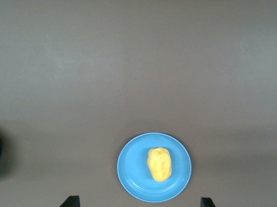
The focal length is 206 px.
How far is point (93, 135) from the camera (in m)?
0.556
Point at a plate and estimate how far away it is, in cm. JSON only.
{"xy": [133, 177], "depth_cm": 56.8}
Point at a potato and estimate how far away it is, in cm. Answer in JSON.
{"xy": [159, 163], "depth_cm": 50.8}
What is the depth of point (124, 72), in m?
0.524
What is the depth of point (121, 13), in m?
0.498
